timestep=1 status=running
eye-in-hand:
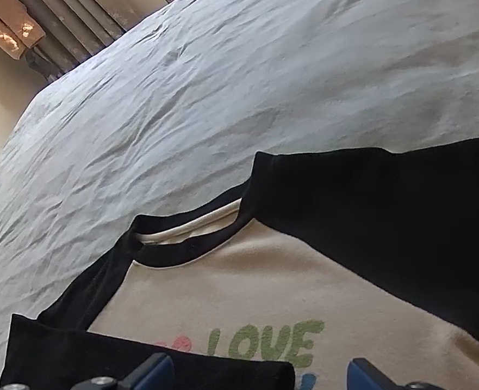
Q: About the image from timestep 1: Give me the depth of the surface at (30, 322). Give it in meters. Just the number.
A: 0.364
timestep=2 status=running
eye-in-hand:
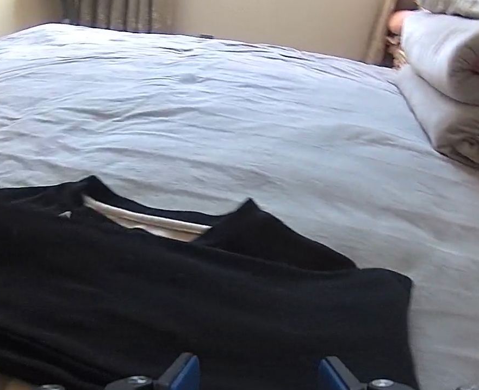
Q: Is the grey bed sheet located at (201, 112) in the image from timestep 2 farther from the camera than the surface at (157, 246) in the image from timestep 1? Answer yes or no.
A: yes
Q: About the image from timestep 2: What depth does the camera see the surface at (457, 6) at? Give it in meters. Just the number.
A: 0.711
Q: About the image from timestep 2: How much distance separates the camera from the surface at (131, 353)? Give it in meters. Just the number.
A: 0.183
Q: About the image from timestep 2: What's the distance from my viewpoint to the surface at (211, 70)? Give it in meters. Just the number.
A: 0.870
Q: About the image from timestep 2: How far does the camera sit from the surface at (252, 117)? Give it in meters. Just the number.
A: 0.588
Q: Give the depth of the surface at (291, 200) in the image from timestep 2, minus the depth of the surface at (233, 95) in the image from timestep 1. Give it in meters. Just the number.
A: -0.098
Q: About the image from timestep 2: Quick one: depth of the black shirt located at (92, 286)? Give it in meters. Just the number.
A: 0.226
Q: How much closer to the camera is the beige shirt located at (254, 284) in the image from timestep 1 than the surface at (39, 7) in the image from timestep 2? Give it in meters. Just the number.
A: 1.950
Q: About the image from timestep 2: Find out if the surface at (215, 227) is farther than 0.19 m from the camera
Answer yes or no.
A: yes
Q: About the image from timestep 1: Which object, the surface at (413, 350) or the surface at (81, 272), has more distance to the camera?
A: surface at (81, 272)
